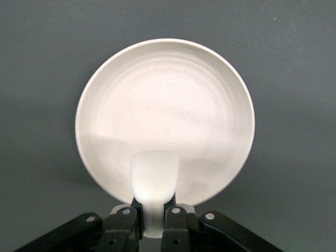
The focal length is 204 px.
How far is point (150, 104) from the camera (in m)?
0.235
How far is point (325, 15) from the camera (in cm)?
22.9
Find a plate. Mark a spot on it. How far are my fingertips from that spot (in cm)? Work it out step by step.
Where the fingertips would meet: at (156, 205), depth ≈ 16.4 cm
Plate: at (165, 105), depth ≈ 23.7 cm
Forward = object depth - fingertip depth = 23.7 - 16.4 = 7.3 cm
Right of the fingertips ≈ 0.6 cm
Down from the fingertips ≈ -8.9 cm
Straight-line distance = √(forward² + right² + down²) = √(7.3² + 0.6² + (-8.9)²) = 11.5 cm
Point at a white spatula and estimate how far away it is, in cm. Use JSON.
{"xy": [153, 184], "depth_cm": 13.9}
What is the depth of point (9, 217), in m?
0.267
